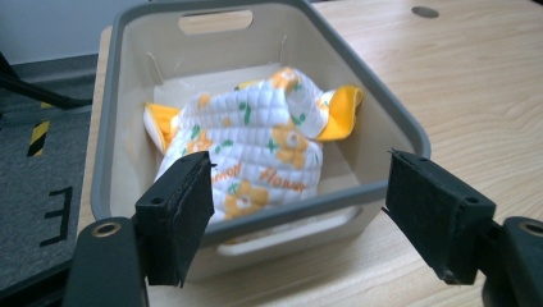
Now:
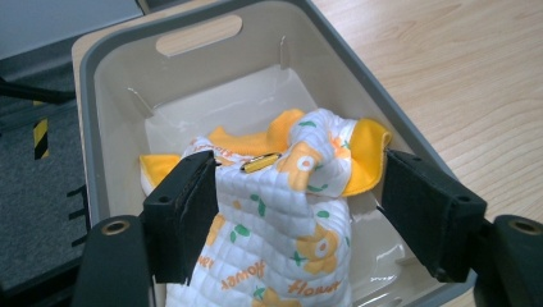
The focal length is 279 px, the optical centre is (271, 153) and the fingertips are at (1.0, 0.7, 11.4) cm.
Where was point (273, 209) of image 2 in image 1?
[256, 109]
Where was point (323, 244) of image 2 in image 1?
[294, 136]
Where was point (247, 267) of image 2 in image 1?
[226, 170]
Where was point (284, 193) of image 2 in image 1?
[268, 92]
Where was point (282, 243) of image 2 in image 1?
[260, 137]
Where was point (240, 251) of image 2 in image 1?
[222, 158]
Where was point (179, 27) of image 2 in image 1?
[201, 9]
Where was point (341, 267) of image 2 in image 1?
[308, 173]
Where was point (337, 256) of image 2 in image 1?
[305, 158]
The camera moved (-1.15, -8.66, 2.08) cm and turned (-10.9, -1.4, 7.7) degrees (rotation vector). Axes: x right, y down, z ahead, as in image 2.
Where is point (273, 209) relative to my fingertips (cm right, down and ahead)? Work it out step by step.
Same point in image 1: (256, 109)
Lens distortion: small
With the camera's turn undone = (256, 109) rotated by (10.9, 1.4, -7.7) degrees = (253, 55)
Shift in y = 55 - 209 = -154 px
Pixels from centre = 55 - 153 = -98 px
Depth = (focal length · move down - pixels from centre · move ahead) / shift = (279 · (-8.66) - (-98) · 2.08) / (-154) = (-2416.14 - (-203.84)) / (-154) = -2212.3 / (-154) = 14.4 cm
Right of the camera = (x - centre x) · depth / focal length = (273 - 271) · 14.4 / 279 = 0.1 cm
Down from the camera = (y - centre y) · depth / focal length = (209 - 153) · 14.4 / 279 = 2.9 cm
Offset = (right, down, depth) - fingertips = (0.1, 2.9, 14.4) - (1.0, 0.7, 11.4) = (-0.9, 2.2, 3.0) cm
Between the fingers? no
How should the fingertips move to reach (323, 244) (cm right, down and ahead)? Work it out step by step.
Same point in image 1: (294, 136)
Lens distortion: small
With the camera's turn undone = (294, 136) rotated by (10.9, 1.4, -7.7) degrees = (295, 78)
Shift in y = 78 - 244 = -166 px
Pixels from centre = 78 - 153 = -75 px
Depth = (focal length · move down - pixels from centre · move ahead) / shift = (279 · (-8.66) - (-75) · 2.08) / (-166) = (-2416.14 - (-156)) / (-166) = -2260.14 / (-166) = 13.6 cm
Right of the camera = (x - centre x) · depth / focal length = (323 - 271) · 13.6 / 279 = 2.5 cm
Down from the camera = (y - centre y) · depth / focal length = (244 - 153) · 13.6 / 279 = 4.4 cm
Offset = (right, down, depth) - fingertips = (2.5, 4.4, 13.6) - (1.0, 0.7, 11.4) = (1.5, 3.7, 2.2) cm
Between the fingers? no
